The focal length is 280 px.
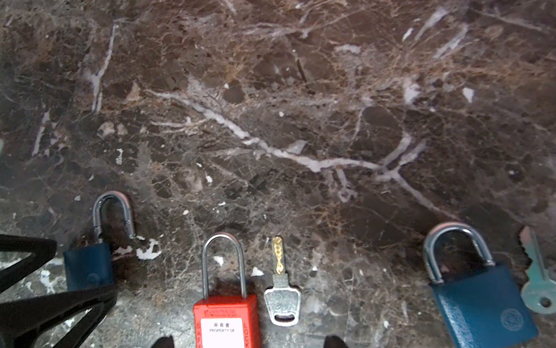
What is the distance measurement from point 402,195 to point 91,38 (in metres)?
0.271

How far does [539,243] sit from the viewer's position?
166 millimetres

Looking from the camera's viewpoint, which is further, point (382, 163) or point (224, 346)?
point (382, 163)

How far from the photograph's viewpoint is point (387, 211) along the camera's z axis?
0.586 ft

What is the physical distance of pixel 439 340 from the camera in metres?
0.166

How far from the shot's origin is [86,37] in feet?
0.757

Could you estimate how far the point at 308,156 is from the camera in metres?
0.190

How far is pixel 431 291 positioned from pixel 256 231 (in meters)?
0.109

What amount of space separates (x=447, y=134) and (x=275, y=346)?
16.2cm

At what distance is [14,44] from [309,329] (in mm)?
348

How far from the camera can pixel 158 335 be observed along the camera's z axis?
18.9 centimetres

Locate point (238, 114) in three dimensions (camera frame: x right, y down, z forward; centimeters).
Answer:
(-3.0, -3.9, 20.1)

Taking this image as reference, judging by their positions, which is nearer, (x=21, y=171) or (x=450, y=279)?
(x=450, y=279)

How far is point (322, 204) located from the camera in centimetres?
18.5

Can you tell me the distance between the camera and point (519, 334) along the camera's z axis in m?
0.149

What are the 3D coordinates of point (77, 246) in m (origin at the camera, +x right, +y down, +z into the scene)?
(-0.165, 0.056, 0.208)

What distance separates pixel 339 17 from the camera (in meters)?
0.199

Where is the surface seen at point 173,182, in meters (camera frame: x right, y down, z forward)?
(-0.080, 0.007, 0.202)

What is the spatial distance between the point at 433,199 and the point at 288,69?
0.120 meters

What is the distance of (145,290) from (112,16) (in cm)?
21.4

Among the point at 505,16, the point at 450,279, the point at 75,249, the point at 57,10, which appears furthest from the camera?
the point at 57,10

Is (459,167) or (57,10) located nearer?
(459,167)

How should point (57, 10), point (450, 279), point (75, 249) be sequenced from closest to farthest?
point (450, 279) < point (75, 249) < point (57, 10)
